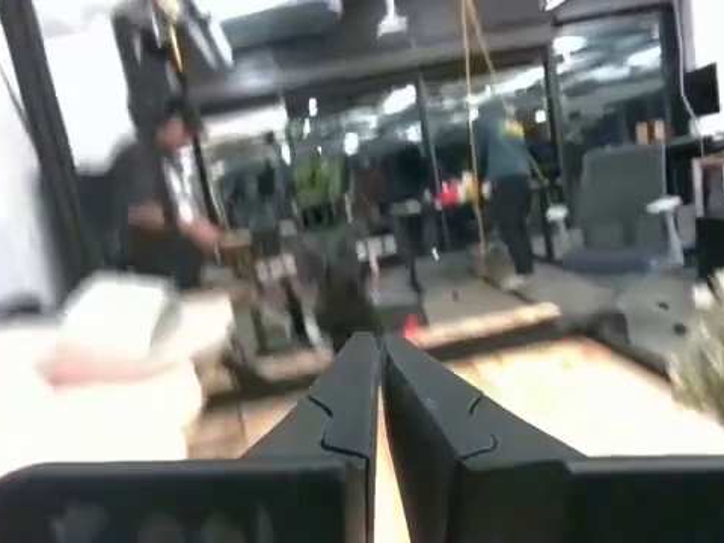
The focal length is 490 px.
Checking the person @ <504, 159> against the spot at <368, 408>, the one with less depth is the spot at <368, 408>.
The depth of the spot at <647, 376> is 0.63 m.
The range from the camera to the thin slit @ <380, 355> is 0.09 m.
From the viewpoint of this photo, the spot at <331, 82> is 4.16 m away.
